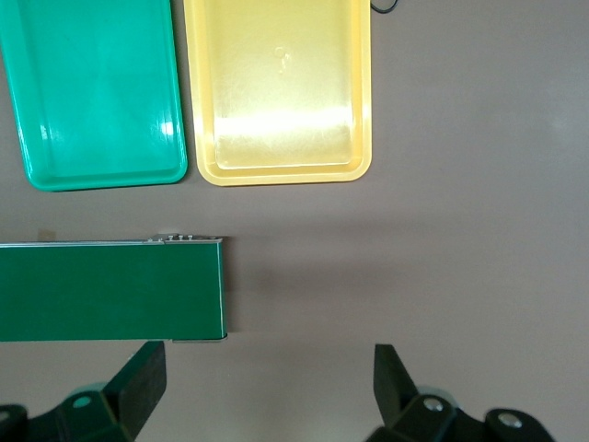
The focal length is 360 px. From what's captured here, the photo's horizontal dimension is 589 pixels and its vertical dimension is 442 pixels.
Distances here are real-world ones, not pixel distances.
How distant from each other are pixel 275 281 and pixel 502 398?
0.46 m

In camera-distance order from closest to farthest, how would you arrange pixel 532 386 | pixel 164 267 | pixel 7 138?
1. pixel 164 267
2. pixel 7 138
3. pixel 532 386

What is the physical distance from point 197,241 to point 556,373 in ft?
2.16

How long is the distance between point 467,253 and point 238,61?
1.572 feet

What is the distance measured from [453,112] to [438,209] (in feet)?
0.50

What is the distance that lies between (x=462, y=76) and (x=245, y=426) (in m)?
0.70

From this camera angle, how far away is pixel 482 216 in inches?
22.77

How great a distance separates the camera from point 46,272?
524 mm

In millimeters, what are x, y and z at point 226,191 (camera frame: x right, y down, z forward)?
(-112, -50, 572)

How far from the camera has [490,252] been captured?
0.59m

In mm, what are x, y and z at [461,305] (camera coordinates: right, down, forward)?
(280, 141, 603)

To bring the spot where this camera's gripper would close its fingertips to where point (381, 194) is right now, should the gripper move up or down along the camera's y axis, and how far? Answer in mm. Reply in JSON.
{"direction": "up", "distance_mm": 104}

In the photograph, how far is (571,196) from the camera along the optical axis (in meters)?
0.57

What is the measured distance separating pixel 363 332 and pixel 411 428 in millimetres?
542

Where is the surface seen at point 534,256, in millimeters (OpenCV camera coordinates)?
(396, 57, 589)

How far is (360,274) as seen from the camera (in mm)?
595

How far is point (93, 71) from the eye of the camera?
543 mm

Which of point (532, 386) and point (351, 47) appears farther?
point (532, 386)

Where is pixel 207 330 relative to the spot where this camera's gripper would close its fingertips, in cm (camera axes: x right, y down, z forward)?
(-12.5, 10.4, 37.8)

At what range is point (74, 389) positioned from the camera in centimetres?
63.2

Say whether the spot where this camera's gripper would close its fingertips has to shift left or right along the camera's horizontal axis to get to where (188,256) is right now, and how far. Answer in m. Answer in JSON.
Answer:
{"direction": "left", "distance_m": 0.149}

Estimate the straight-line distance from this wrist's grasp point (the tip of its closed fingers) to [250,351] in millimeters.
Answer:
488

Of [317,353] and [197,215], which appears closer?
[197,215]

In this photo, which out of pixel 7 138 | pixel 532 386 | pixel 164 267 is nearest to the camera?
pixel 164 267

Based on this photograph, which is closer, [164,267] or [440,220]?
[164,267]

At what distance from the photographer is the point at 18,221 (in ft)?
1.91

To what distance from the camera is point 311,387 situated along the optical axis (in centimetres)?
62.9
